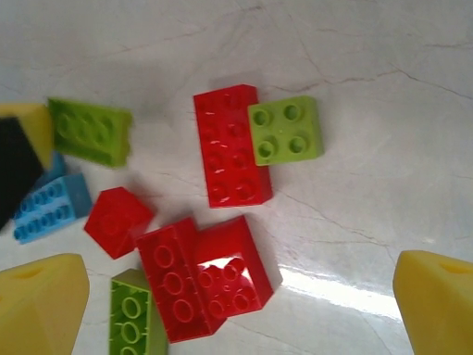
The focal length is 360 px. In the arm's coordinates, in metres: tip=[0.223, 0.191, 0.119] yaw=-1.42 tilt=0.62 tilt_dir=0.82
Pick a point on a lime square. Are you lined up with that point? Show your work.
Lime square: pixel (286, 130)
Spot straight below the gripper: (322, 201)
Offset right in the picture: about -0.013 m
Offset up in the picture: about 0.038 m
Picture right, in the arm's axes = (cos(yaw), sin(yaw)) = (cos(-1.42), sin(-1.42)) = (0.150, -0.989)
Picture up, in the arm's axes = (-sin(yaw), cos(yaw)) = (0.989, 0.150)
Move = offset right * picture right + offset up * picture up = -0.013 * (0.150, -0.989) + 0.038 * (0.989, 0.150) = (0.036, 0.019) m
Goal = tip + move = (0.223, 0.191) + (0.036, 0.019) = (0.259, 0.210) m
Distance to move = sqrt(0.036^2 + 0.019^2) = 0.041 m
Lined up (within 0.02 m)? 0.041 >= 0.02, so no
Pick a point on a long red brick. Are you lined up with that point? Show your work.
Long red brick: pixel (230, 146)
Spot straight below the gripper: (322, 201)
Offset right in the picture: about -0.044 m
Offset up in the picture: about 0.030 m
Picture right, in the arm's axes = (cos(yaw), sin(yaw)) = (cos(-1.42), sin(-1.42)) = (0.150, -0.989)
Picture up, in the arm's axes = (-sin(yaw), cos(yaw)) = (0.989, 0.150)
Move = offset right * picture right + offset up * picture up = -0.044 * (0.150, -0.989) + 0.030 * (0.989, 0.150) = (0.023, 0.048) m
Goal = tip + move = (0.223, 0.191) + (0.023, 0.048) = (0.246, 0.239) m
Distance to move = sqrt(0.023^2 + 0.048^2) = 0.053 m
Lined up (within 0.02 m)? 0.053 >= 0.02, so no
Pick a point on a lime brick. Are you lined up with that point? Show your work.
Lime brick: pixel (131, 318)
Spot straight below the gripper: (322, 201)
Offset right in the picture: about -0.115 m
Offset up in the picture: about -0.076 m
Picture right, in the arm's axes = (cos(yaw), sin(yaw)) = (cos(-1.42), sin(-1.42)) = (0.150, -0.989)
Picture up, in the arm's axes = (-sin(yaw), cos(yaw)) = (0.989, 0.150)
Move = offset right * picture right + offset up * picture up = -0.115 * (0.150, -0.989) + (-0.076) * (0.989, 0.150) = (-0.092, 0.102) m
Goal = tip + move = (0.223, 0.191) + (-0.092, 0.102) = (0.131, 0.293) m
Distance to move = sqrt((-0.092)^2 + 0.102^2) = 0.137 m
Lined up (within 0.02 m)? 0.137 >= 0.02, so no
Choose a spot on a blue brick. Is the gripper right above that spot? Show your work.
Blue brick: pixel (51, 207)
Spot straight below the gripper: (322, 201)
Offset right in the picture: about -0.184 m
Offset up in the picture: about -0.012 m
Picture right, in the arm's axes = (cos(yaw), sin(yaw)) = (cos(-1.42), sin(-1.42)) = (0.150, -0.989)
Picture up, in the arm's axes = (-sin(yaw), cos(yaw)) = (0.989, 0.150)
Move = offset right * picture right + offset up * picture up = -0.184 * (0.150, -0.989) + (-0.012) * (0.989, 0.150) = (-0.039, 0.180) m
Goal = tip + move = (0.223, 0.191) + (-0.039, 0.180) = (0.184, 0.371) m
Distance to move = sqrt((-0.039)^2 + 0.180^2) = 0.184 m
Lined up (within 0.02 m)? 0.184 >= 0.02, so no
